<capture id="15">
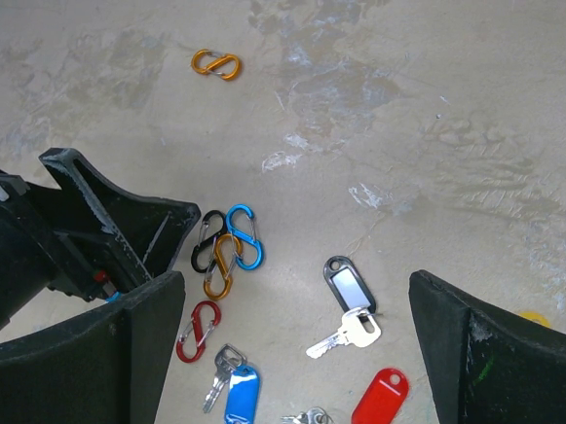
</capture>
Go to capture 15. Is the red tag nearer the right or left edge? right
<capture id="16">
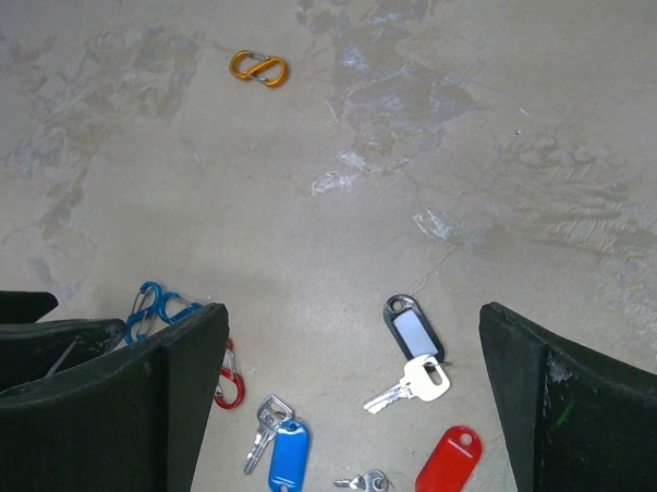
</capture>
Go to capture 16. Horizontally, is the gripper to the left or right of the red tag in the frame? left
